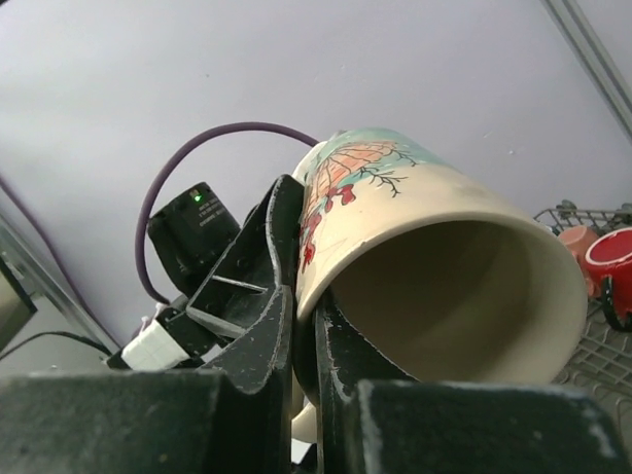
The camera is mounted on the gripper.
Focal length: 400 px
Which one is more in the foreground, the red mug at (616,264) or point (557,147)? the red mug at (616,264)
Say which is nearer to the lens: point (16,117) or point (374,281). point (374,281)
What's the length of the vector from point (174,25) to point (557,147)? about 72.0 cm
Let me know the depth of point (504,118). about 73.9 cm
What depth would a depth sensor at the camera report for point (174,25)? about 67.2 cm
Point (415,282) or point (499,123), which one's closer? point (415,282)
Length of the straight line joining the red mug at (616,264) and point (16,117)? about 90.1 cm
